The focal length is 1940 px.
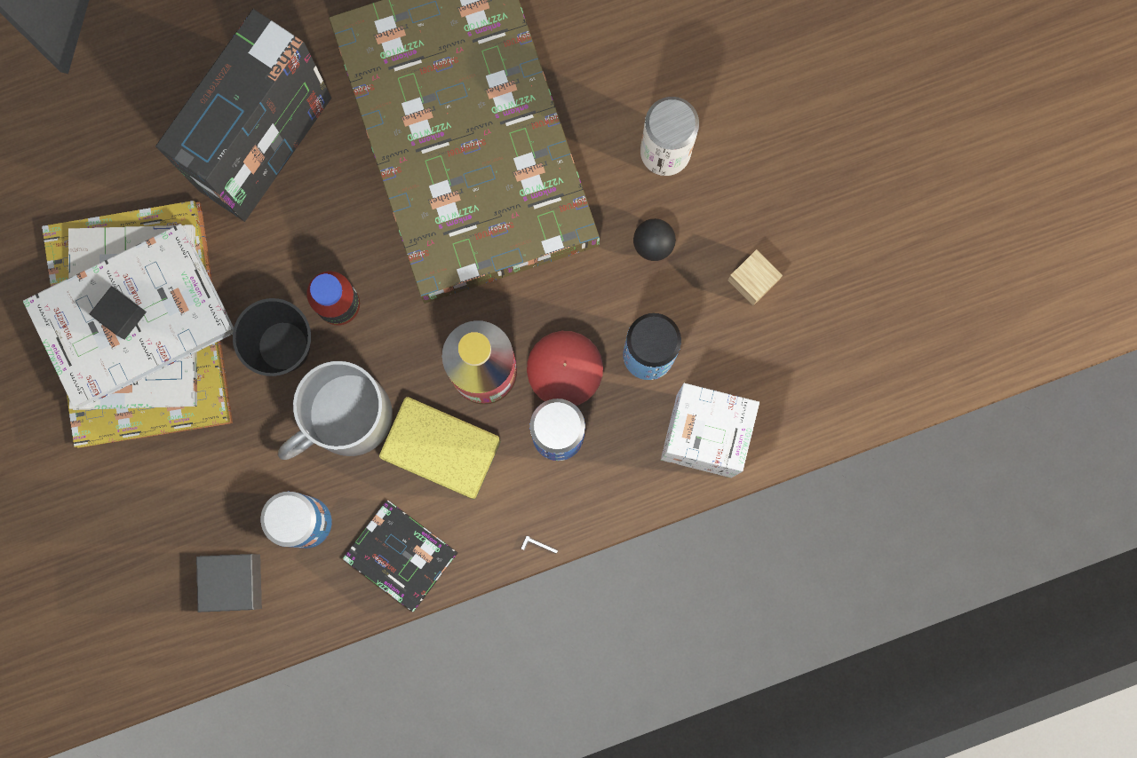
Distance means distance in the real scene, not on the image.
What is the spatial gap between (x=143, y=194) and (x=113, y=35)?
0.572ft

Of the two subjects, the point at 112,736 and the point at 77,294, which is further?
the point at 112,736

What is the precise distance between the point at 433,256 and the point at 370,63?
0.210 m

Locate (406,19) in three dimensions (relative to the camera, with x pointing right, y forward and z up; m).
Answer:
(-0.166, 1.983, 0.369)

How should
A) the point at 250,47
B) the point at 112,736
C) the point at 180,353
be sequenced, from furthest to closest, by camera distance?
the point at 112,736 → the point at 180,353 → the point at 250,47

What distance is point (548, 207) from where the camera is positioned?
1964mm

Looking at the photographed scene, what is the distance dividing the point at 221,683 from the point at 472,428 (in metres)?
0.366

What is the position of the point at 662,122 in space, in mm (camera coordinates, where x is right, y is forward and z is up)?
(92, 1891, 250)

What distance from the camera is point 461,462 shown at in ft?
6.403

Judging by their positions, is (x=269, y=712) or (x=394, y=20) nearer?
(x=394, y=20)

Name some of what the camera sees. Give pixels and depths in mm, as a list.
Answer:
- cup [272, 337]: 2001 mm
- box [465, 139]: 1971 mm

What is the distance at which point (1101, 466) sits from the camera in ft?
9.441

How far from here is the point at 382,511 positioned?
1.965 m

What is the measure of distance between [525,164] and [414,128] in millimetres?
119

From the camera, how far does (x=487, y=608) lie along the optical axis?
9.373ft

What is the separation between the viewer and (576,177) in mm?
1967

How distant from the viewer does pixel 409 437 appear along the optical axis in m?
1.954

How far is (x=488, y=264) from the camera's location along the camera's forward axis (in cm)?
195.8
